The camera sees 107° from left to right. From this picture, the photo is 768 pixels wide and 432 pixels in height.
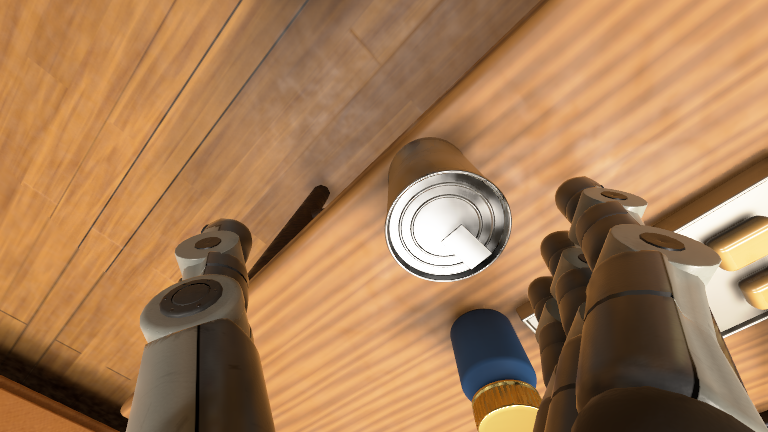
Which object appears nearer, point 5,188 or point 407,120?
point 407,120

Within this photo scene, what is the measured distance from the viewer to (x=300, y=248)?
25.2 centimetres

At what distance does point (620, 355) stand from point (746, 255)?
0.920ft

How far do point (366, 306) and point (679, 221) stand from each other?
0.263 metres

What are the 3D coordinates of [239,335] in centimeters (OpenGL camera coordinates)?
(-4.4, -3.6, -8.6)

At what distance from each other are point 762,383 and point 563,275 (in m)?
0.399

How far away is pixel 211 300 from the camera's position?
0.300 feet

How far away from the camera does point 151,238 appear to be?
1.216 meters

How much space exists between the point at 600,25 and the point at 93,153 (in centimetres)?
151.9

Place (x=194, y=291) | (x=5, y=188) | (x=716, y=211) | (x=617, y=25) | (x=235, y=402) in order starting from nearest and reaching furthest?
1. (x=235, y=402)
2. (x=194, y=291)
3. (x=617, y=25)
4. (x=716, y=211)
5. (x=5, y=188)

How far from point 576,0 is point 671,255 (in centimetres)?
17.7

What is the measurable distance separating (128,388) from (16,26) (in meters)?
1.786

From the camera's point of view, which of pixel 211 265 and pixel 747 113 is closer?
pixel 211 265

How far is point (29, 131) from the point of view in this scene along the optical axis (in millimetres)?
1042

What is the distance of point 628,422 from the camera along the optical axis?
38 millimetres

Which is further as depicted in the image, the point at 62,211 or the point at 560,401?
the point at 62,211

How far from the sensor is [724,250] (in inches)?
8.30

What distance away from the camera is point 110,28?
898mm

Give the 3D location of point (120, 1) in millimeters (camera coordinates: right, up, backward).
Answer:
(-802, 653, -867)

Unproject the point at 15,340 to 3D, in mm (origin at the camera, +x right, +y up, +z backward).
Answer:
(-1949, -658, -1506)

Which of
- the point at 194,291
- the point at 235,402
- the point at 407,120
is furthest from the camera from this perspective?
the point at 407,120

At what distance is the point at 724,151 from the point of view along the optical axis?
0.675ft

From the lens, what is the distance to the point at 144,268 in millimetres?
1283
